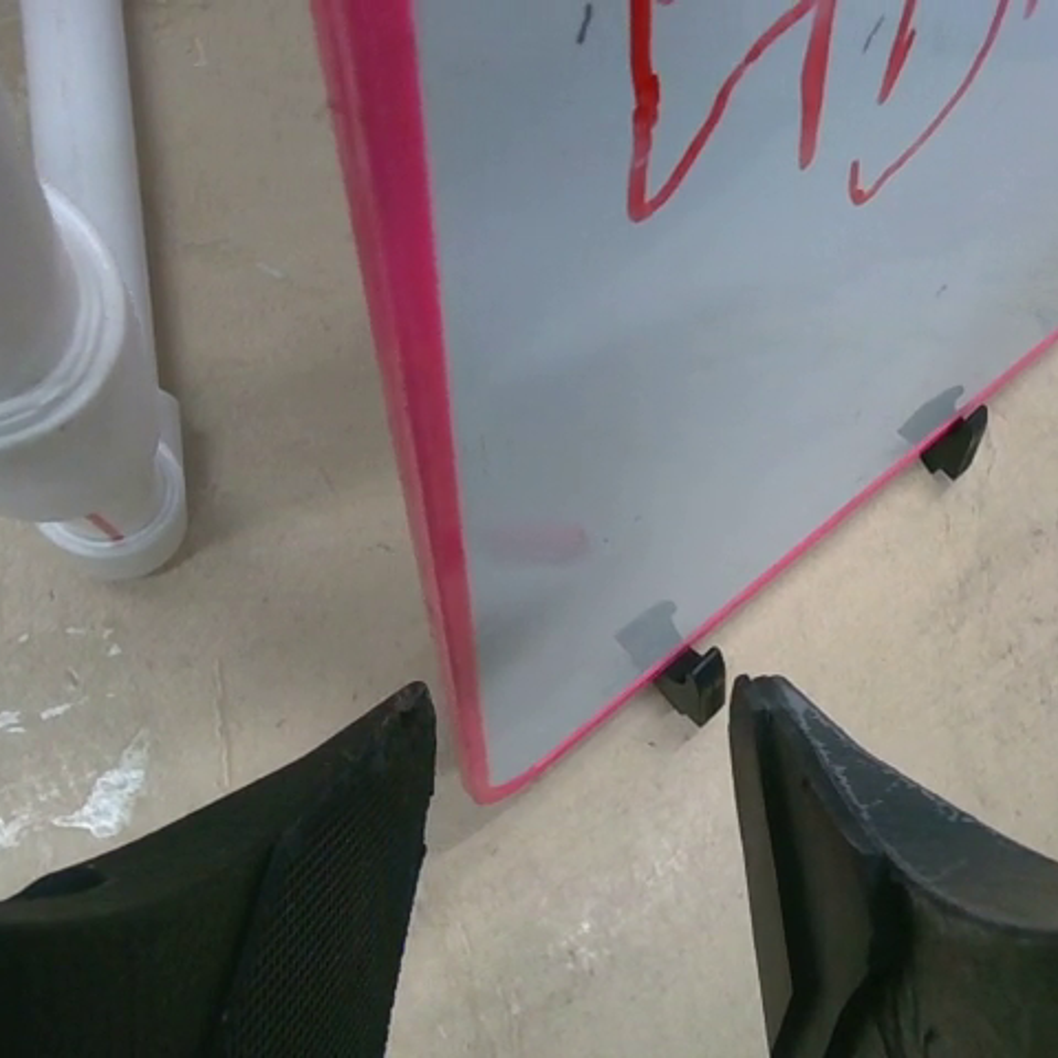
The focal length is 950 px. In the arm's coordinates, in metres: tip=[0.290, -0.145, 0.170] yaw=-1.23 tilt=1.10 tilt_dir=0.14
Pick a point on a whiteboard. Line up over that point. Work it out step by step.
Whiteboard: at (721, 210)
Going straight down, the gripper lands at: (425, 720)
Offset right in the picture ≈ 0.003 m
Offset up in the picture ≈ 0.063 m
Picture right, in the arm's axes = (cos(yaw), sin(yaw)) = (cos(-1.23), sin(-1.23)) = (0.334, -0.942)
Picture up, in the arm's axes = (-sin(yaw), cos(yaw)) = (0.942, 0.334)
Move = offset right × picture right + offset up × picture up = 0.003 × (0.334, -0.942) + 0.063 × (0.942, 0.334) = (0.060, 0.018) m
Target = tip + move = (0.290, -0.145) + (0.060, 0.018) = (0.350, -0.127) m
Distance to move = √(0.060² + 0.018²) = 0.063 m
Lined up to begin with (within 0.02 m)? 0.063 ≥ 0.02, so no
